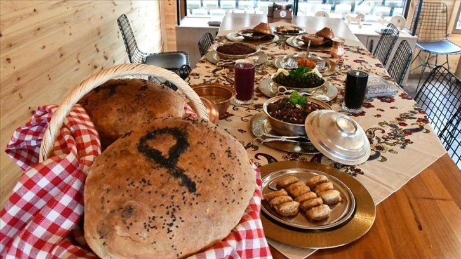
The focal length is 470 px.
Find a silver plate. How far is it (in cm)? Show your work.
Pixel: (301, 218)
Endpoints: (262, 189), (354, 211)
Apparent size = √((354 − 262)² + (211 − 189)²) = 95 px
True size ≈ 27.3 cm
Depth = focal length × true size / apparent size = 470 × 27.3 / 95 = 135.1 cm
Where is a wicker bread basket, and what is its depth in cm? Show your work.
Pixel: (103, 79)
Endpoints: (52, 117), (176, 75)
Apparent size = √((176 − 52)² + (117 − 75)²) = 131 px
True size ≈ 30.8 cm
Depth = focal length × true size / apparent size = 470 × 30.8 / 131 = 110.5 cm
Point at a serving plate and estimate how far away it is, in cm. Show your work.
Pixel: (327, 234)
Endpoints: (261, 214), (374, 215)
Apparent size = √((374 − 261)² + (215 − 214)²) = 113 px
True size ≈ 31.1 cm
Depth = focal length × true size / apparent size = 470 × 31.1 / 113 = 129.4 cm
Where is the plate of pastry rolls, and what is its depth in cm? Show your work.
Pixel: (307, 199)
Endpoints: (262, 190), (355, 207)
Apparent size = √((355 − 262)² + (207 − 190)²) = 95 px
True size ≈ 27.5 cm
Depth = focal length × true size / apparent size = 470 × 27.5 / 95 = 136.1 cm
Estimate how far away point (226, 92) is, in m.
2.022
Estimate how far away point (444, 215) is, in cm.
139.0
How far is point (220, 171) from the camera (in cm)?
105.6
